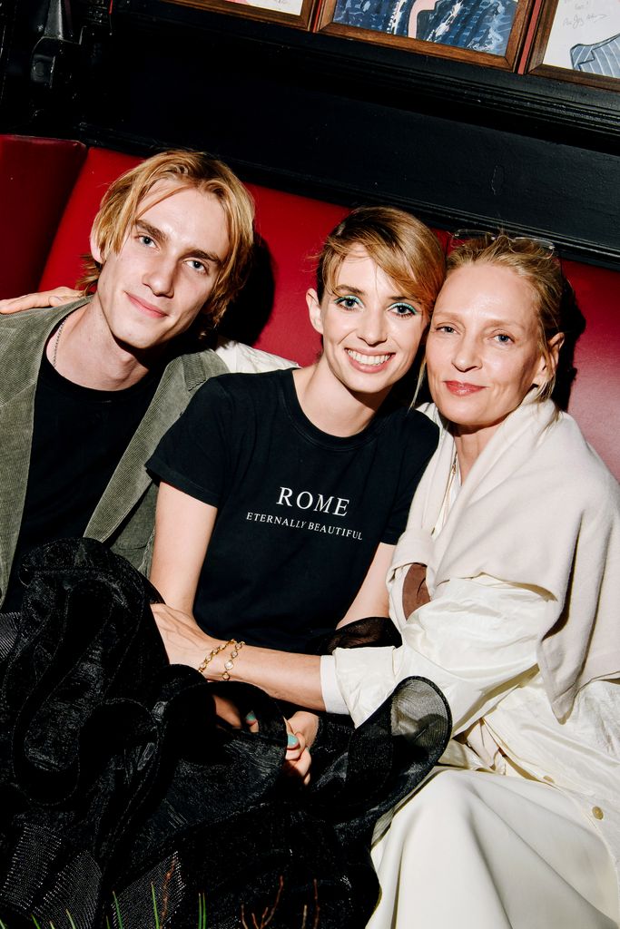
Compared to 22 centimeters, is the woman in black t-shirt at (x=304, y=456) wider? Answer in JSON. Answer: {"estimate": true}
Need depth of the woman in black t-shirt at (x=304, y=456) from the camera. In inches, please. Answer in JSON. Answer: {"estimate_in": 73.7}
